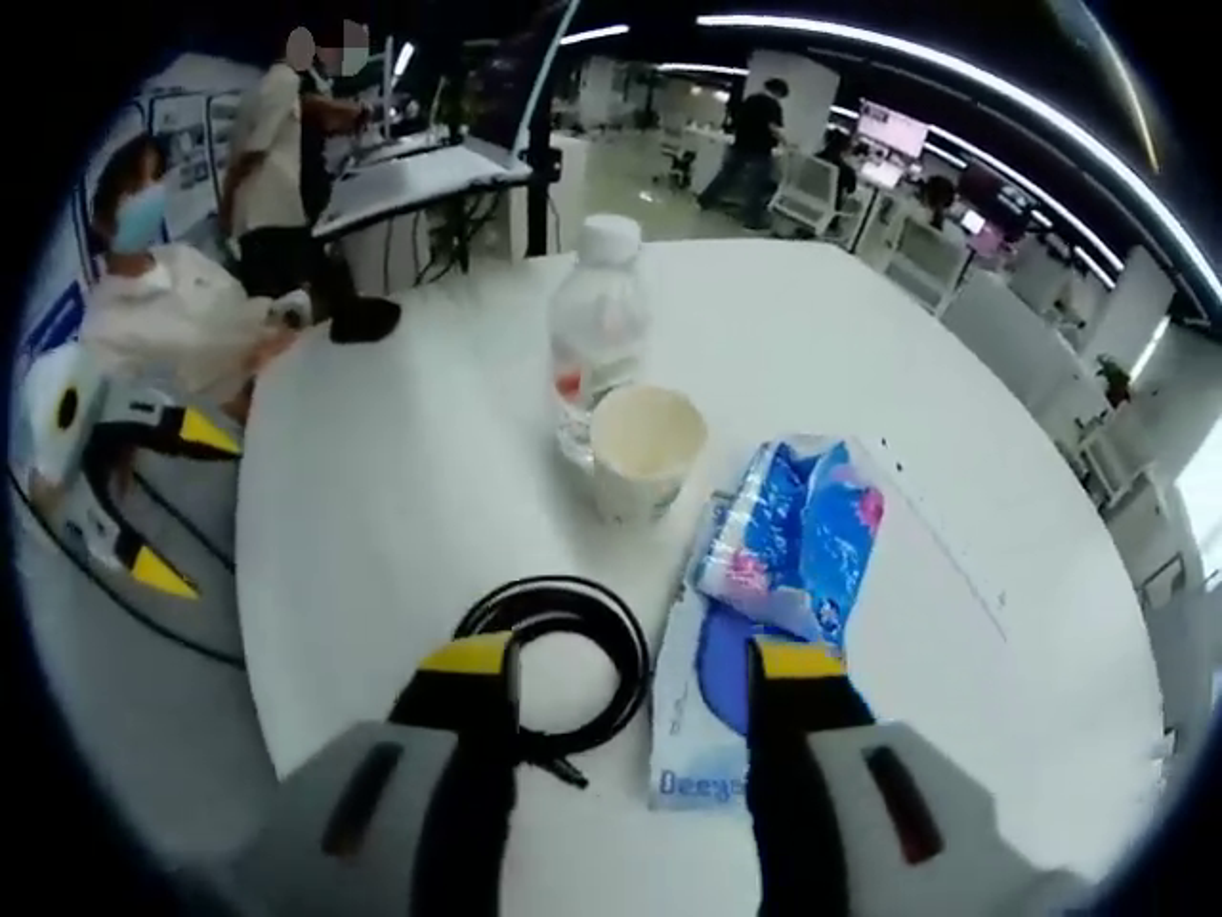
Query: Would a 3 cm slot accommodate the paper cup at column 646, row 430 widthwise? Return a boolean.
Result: false
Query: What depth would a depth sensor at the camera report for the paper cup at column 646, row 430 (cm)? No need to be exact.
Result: 24 cm
